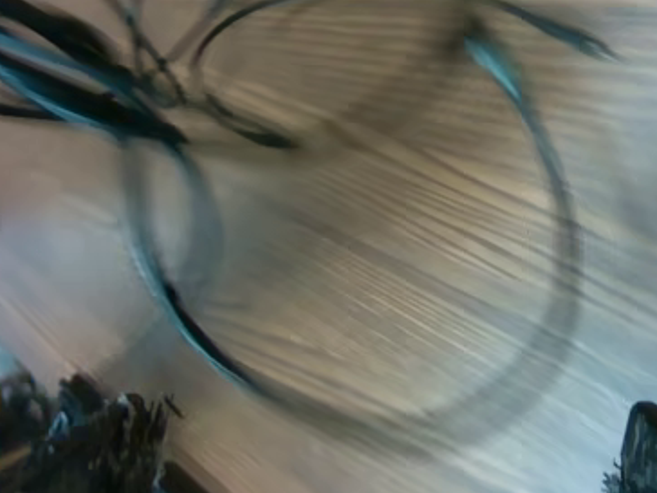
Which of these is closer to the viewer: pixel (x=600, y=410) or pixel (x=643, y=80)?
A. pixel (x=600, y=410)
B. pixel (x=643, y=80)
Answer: B
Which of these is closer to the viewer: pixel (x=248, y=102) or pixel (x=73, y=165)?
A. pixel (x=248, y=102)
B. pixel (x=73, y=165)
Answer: A
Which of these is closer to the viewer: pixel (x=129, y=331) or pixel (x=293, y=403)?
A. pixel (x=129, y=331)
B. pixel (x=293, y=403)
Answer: B
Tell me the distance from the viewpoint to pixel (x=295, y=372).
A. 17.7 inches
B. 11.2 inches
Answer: A
